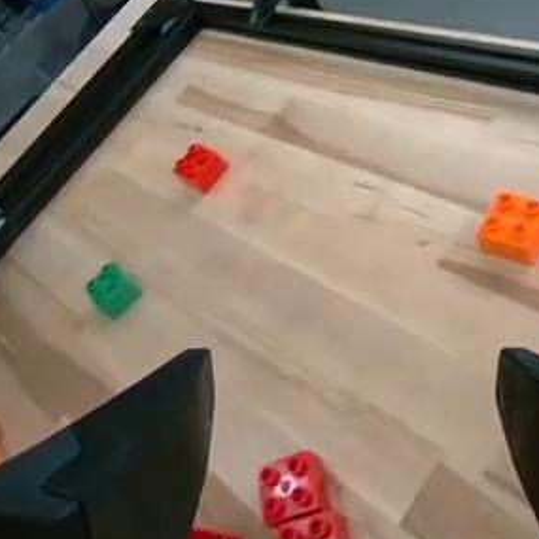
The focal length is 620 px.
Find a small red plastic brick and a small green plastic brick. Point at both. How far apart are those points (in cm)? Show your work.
Small red plastic brick: at (290, 475), depth ≈ 32.3 cm
Small green plastic brick: at (114, 292), depth ≈ 46.6 cm
Gap in the image plane ≈ 16.5 cm
Depth gap = 46.6 - 32.3 = 14.3 cm
Total distance = sqrt(gap in the image plane^2 + depth gap^2) = sqrt(16.5^2 + 14.3^2) = 21.8 cm
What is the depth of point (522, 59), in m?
0.409
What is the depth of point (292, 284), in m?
0.416
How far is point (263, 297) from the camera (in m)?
0.422
